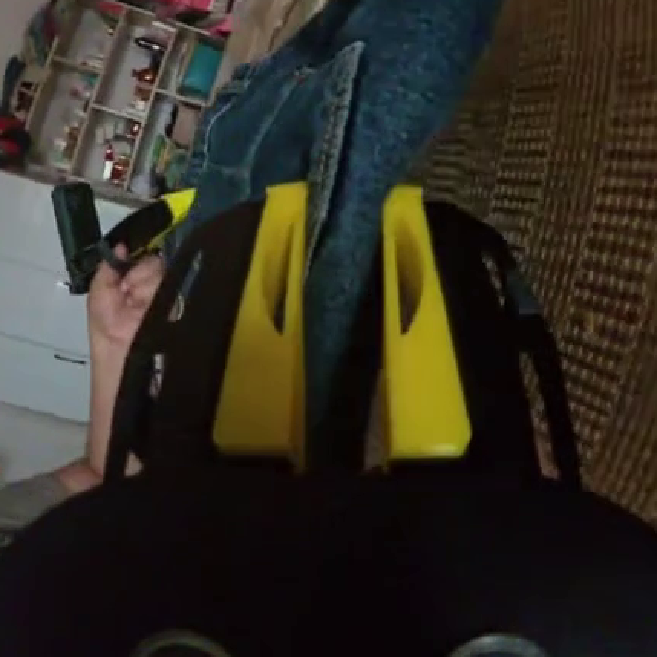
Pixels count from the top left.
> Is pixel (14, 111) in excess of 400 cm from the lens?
no
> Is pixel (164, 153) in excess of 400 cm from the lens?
no
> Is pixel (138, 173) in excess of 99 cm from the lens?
yes
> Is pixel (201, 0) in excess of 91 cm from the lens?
yes
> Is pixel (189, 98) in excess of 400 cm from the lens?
no
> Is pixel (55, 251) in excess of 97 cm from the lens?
yes
